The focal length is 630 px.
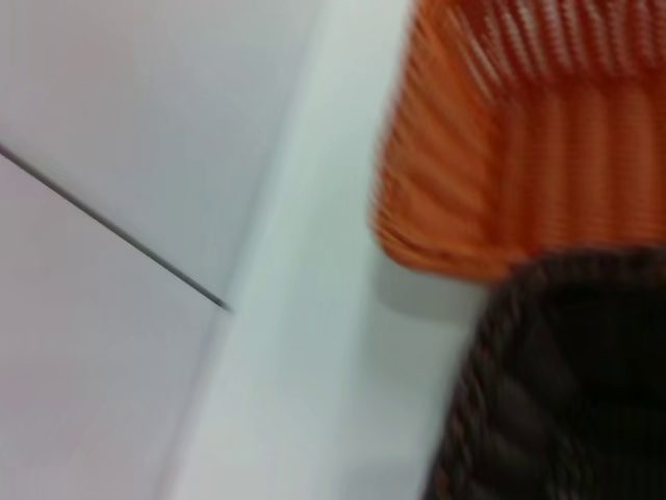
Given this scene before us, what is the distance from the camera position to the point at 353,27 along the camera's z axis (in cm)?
53.8

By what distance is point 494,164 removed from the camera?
0.413 metres

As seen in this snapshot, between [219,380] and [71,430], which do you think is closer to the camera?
[71,430]

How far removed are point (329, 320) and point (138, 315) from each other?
0.122m

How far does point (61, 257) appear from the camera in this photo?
0.341 m

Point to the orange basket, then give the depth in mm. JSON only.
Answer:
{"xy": [519, 134], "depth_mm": 414}

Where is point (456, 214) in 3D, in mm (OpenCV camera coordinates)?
(79, -24, 386)

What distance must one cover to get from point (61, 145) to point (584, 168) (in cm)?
29.8

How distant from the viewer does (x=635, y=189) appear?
0.368m

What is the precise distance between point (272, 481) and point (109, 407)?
10.8cm

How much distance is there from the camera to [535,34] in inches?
15.91

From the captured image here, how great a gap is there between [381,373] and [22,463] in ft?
0.663

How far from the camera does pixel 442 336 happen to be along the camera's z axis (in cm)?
38.4

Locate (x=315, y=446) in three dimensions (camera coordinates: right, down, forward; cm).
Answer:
(-0.6, 11.9, 38.9)

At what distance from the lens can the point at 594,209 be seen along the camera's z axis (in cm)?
37.2

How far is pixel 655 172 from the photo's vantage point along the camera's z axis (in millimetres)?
367
